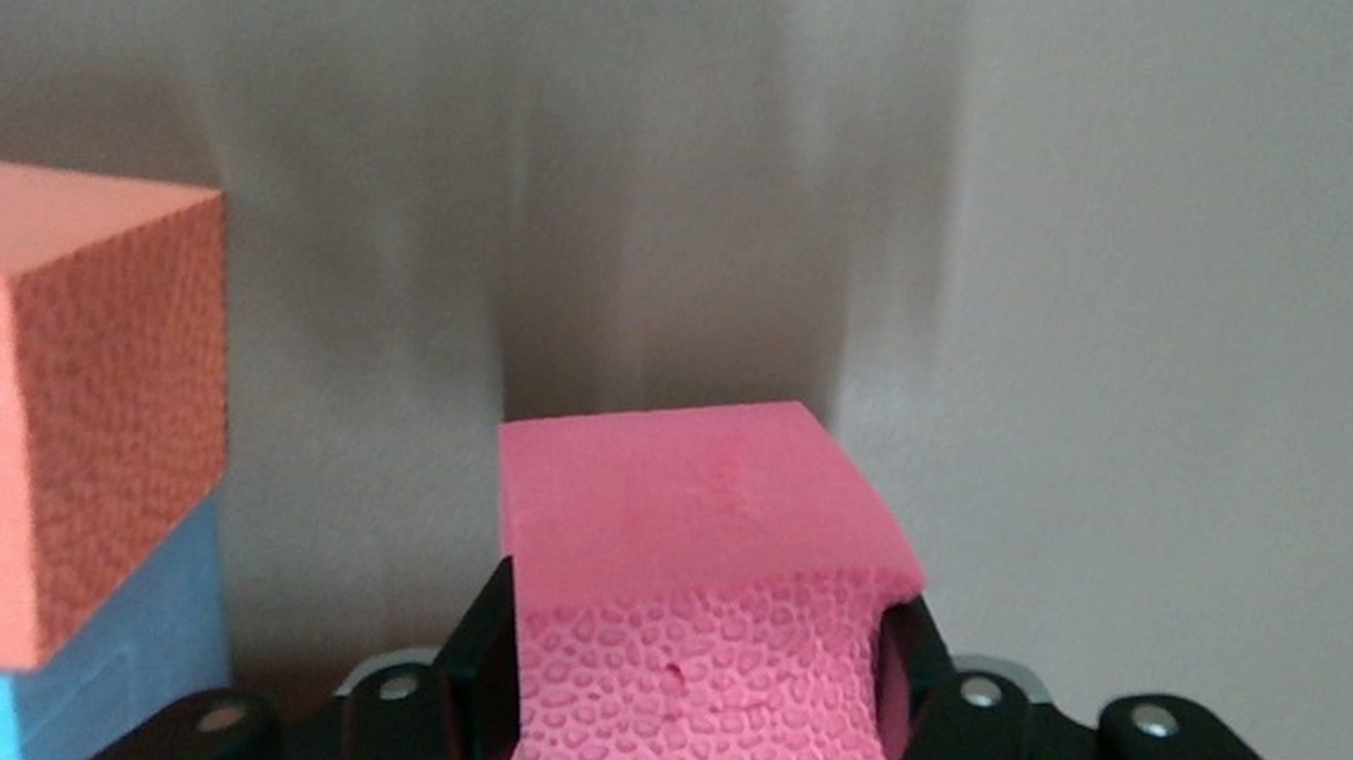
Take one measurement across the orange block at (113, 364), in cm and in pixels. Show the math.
Real size ≈ 7.2 cm
Opposite edges: (113, 178), (113, 591)
Size in the image = 591 - 178 = 413 px
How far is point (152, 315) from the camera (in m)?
0.15
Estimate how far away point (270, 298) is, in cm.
17.7
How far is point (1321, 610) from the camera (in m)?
0.22
